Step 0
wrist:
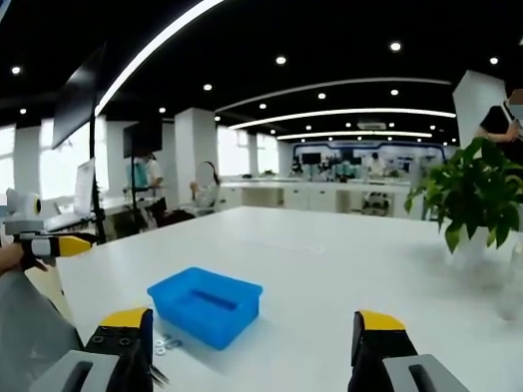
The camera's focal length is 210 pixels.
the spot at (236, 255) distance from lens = 0.59 m
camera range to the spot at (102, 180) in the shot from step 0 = 3.38 m
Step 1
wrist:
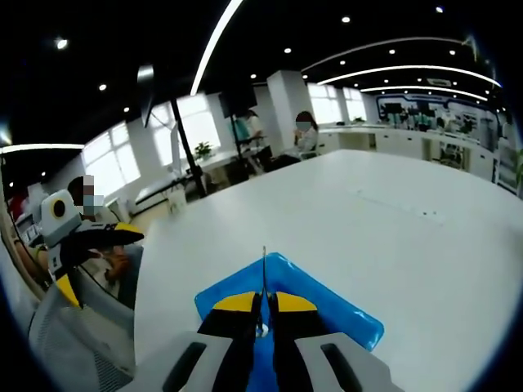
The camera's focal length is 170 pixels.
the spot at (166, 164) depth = 3.57 m
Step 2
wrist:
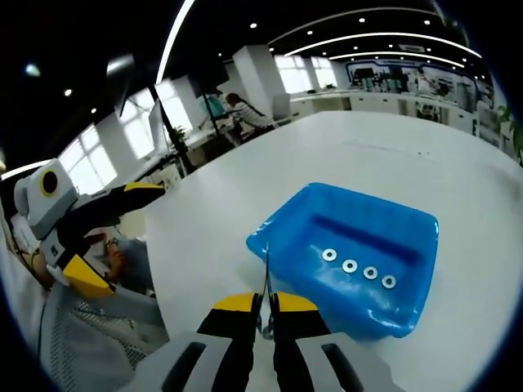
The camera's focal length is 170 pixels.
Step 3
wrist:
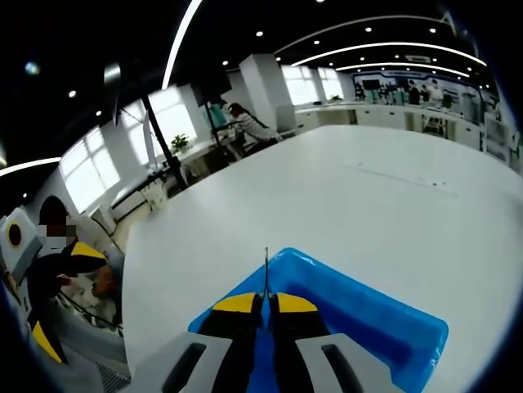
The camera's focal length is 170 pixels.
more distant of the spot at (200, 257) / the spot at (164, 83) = the spot at (164, 83)
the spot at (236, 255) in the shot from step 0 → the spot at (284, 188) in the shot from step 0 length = 2.50 m
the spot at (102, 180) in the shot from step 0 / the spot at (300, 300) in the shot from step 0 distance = 4.50 m
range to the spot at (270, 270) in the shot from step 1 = 0.22 m
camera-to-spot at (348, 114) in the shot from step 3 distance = 2.95 m
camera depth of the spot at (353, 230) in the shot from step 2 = 0.19 m
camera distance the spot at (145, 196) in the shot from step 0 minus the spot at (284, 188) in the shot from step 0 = -0.86 m
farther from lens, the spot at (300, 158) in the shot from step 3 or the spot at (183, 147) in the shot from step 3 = the spot at (183, 147) in the shot from step 3
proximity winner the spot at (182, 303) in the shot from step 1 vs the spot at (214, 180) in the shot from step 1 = the spot at (182, 303) in the shot from step 1
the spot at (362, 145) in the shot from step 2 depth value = 0.40 m
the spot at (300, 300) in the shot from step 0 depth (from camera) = 0.36 m
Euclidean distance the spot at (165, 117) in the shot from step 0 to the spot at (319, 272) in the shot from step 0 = 5.18 m
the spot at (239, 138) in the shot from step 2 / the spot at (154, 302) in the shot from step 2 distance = 2.27 m
